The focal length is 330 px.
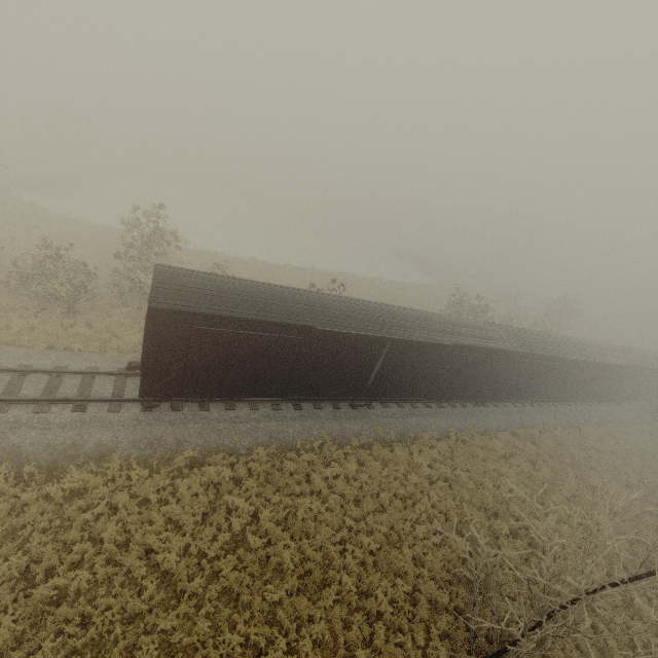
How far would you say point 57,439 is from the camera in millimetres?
10555

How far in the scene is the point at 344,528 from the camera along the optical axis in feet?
37.6

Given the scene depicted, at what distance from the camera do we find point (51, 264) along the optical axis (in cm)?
1488

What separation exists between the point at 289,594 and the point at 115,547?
4.93m

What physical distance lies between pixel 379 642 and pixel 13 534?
33.2 ft

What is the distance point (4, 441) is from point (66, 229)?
66.1ft

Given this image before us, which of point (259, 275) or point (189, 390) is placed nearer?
point (189, 390)

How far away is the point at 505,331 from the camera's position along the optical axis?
20000mm

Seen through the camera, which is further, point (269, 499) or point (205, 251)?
point (205, 251)

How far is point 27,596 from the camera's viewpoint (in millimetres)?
7715

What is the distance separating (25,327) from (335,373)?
44.5 feet

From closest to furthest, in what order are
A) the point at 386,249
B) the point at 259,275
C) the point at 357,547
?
the point at 357,547 → the point at 259,275 → the point at 386,249

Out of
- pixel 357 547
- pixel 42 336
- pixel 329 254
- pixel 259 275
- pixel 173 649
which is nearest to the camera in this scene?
pixel 173 649

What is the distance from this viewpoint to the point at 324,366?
1381cm

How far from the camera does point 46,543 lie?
856 cm

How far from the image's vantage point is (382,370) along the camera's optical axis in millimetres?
15227

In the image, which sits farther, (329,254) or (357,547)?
(329,254)

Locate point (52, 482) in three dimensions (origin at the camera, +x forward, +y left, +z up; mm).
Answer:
(9914, 8319, -4632)
